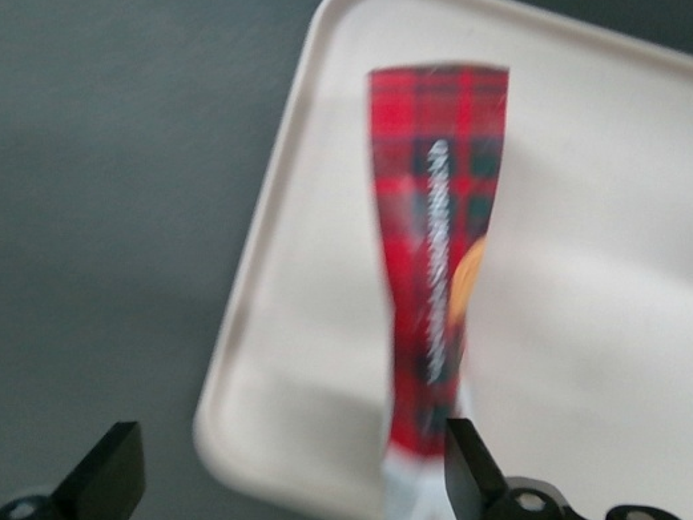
What's the spatial distance between pixel (671, 41) and the tartan red cookie box at pixel (438, 253)? Answer in a sentence. Answer: As the crow flies, pixel (671, 41) to the tartan red cookie box at pixel (438, 253) is 176 mm.
camera to the tartan red cookie box at pixel (438, 253) distance pls
Answer in a sentence. Answer: Seen from the camera, the tartan red cookie box at pixel (438, 253) lies at a depth of 157 mm.
pixel (245, 295) further than 500 mm from cam Answer: No.
From this vantage point, how far off is pixel (490, 263)? Answer in a sentence. Answer: The depth at pixel (490, 263) is 257 mm.
Which object, pixel (608, 242) or pixel (498, 101), has more distance to the camera? Answer in a sentence. Answer: Comparing pixel (498, 101) and pixel (608, 242), the more distant object is pixel (608, 242).
Depth-wise, pixel (671, 41) or pixel (161, 410): which comes first? Answer in a sentence. Answer: Checking pixel (671, 41) against pixel (161, 410), the one with less depth is pixel (671, 41).
Say the depth of pixel (180, 137). Answer in a sentence. Answer: Pixel (180, 137) has a depth from the camera of 256 mm.
Checking: how far is pixel (180, 137) from pixel (161, 410)? Answer in a sentence. Answer: The segment joining pixel (180, 137) and pixel (161, 410) has a length of 147 mm.
